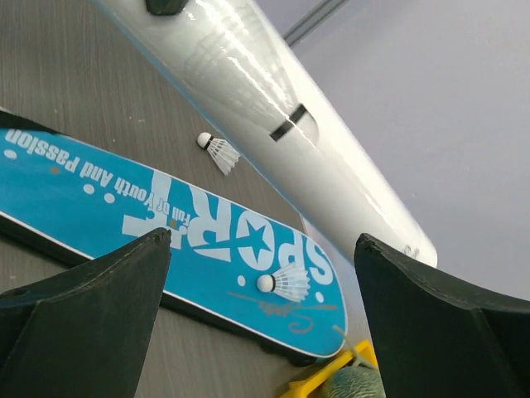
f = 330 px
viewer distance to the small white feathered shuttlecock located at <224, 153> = 56.5 centimeters
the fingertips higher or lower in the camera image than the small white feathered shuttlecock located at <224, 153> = Lower
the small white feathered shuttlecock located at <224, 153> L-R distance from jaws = Left by 7.2 centimeters
